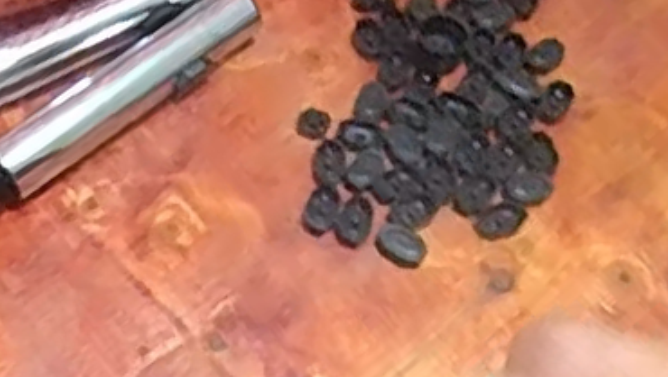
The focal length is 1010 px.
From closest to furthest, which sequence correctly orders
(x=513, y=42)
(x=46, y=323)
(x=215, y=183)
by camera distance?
(x=46, y=323) < (x=215, y=183) < (x=513, y=42)

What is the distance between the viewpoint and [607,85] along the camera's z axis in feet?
1.60

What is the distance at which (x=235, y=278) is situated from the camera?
1.377 ft

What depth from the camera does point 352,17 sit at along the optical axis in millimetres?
494

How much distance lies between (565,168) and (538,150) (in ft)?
0.05

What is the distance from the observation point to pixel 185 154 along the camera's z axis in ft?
1.47

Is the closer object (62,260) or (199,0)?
(62,260)

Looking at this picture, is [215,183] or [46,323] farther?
[215,183]

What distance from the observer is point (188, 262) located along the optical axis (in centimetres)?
42.1

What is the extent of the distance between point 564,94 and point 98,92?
21.5 cm

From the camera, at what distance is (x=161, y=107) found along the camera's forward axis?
45.6 cm

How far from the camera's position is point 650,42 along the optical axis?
0.51 metres

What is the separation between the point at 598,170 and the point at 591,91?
4.3 centimetres

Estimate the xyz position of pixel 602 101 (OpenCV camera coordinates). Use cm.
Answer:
(12.4, -4.0, 48.4)

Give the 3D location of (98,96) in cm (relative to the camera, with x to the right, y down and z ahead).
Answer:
(-10.2, -4.0, 43.0)

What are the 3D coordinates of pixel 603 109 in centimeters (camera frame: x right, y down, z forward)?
(12.5, -3.7, 48.2)

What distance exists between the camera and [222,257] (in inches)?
16.73

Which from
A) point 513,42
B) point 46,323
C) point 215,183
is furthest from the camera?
point 513,42

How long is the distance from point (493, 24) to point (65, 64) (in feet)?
0.67

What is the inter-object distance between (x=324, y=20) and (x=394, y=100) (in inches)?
2.26

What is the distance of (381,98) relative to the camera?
1.539ft

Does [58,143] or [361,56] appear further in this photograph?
[361,56]
